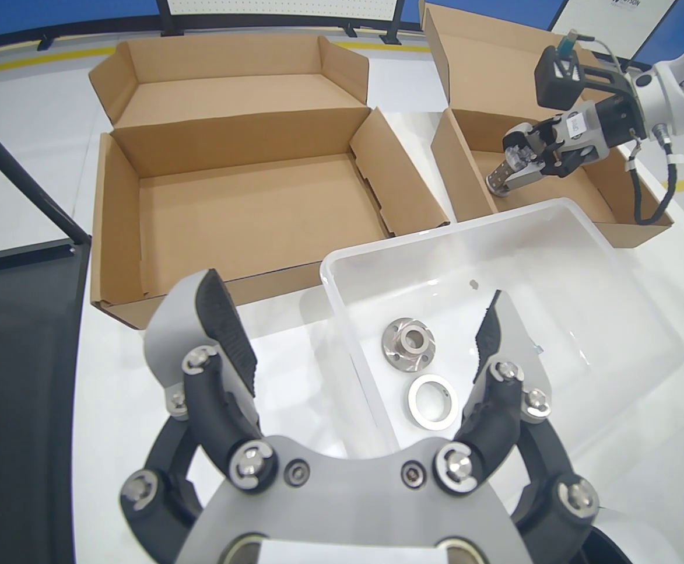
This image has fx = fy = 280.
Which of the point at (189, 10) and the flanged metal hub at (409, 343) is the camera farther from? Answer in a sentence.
The point at (189, 10) lies farther out.
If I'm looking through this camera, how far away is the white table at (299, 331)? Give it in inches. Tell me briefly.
Roughly 11.7 inches.
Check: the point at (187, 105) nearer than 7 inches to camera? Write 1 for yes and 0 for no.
0
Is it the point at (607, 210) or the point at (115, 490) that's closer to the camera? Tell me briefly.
The point at (115, 490), I think.
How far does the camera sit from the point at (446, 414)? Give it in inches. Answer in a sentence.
The depth is 10.7 inches.
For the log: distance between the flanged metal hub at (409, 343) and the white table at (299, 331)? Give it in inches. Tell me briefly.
roughly 4.6 inches
